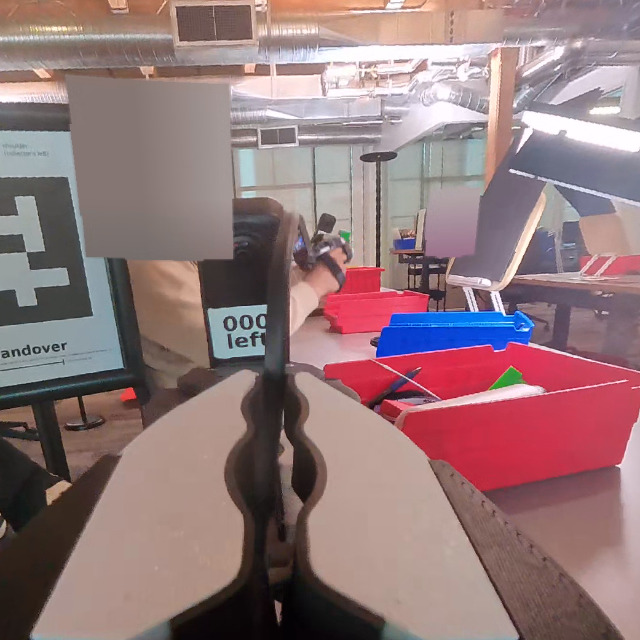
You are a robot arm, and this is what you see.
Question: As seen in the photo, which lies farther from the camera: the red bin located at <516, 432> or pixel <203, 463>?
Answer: The red bin located at <516, 432>.

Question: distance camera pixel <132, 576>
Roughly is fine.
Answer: Approx. 64 mm.

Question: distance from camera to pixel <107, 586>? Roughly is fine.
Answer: Approx. 62 mm.

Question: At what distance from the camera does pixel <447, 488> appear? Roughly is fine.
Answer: Approx. 87 mm.

